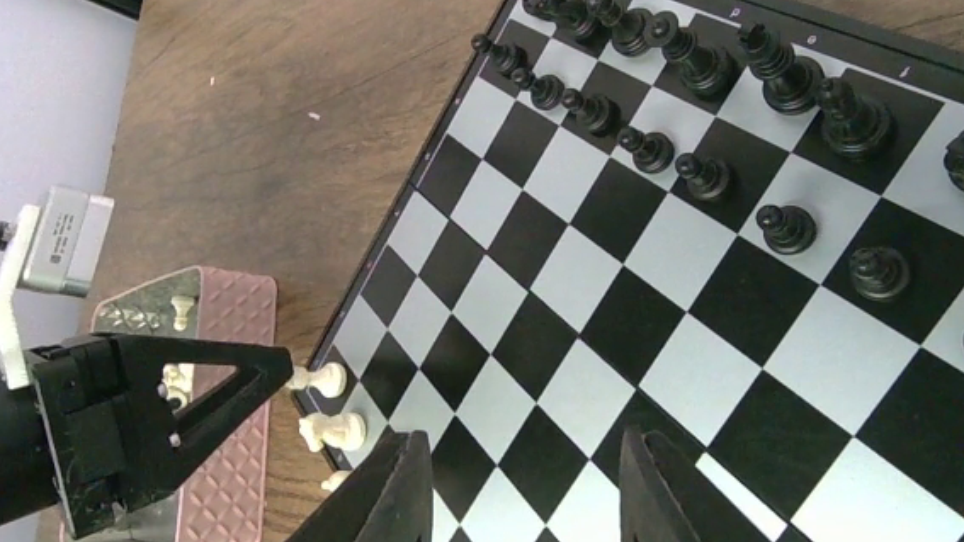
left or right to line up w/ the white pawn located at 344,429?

left

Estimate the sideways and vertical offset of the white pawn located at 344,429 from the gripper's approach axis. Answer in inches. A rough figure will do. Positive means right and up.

-3, -6

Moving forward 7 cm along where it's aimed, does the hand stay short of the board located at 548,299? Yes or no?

yes

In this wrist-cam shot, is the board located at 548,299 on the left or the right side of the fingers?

right

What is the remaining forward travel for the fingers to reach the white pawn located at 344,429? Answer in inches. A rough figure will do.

7

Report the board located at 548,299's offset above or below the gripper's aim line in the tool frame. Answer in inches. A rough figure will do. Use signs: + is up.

-3

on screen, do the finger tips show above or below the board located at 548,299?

below

